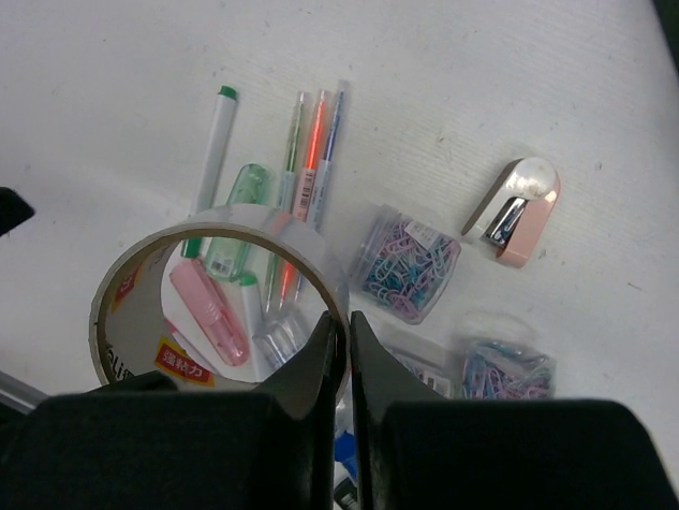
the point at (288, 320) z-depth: 30 cm
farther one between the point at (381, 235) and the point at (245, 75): the point at (245, 75)
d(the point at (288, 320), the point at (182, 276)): 8 cm
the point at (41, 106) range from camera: 31 cm
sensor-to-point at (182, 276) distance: 30 cm
